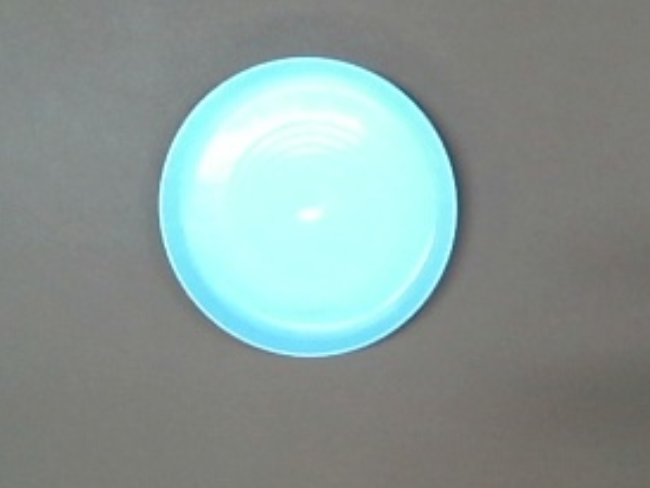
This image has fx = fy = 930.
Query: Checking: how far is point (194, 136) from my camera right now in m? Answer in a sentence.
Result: Relative to the camera, point (194, 136) sits at a depth of 0.596 meters.
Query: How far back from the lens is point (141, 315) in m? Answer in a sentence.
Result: From where the picture was taken, point (141, 315) is about 0.622 meters away.
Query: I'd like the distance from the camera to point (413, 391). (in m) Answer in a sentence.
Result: Point (413, 391) sits 0.598 meters from the camera.
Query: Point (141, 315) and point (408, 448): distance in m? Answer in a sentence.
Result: The straight-line distance between point (141, 315) and point (408, 448) is 0.195 meters.
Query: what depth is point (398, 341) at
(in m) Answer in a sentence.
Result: Point (398, 341) has a depth from the camera of 0.597 meters.
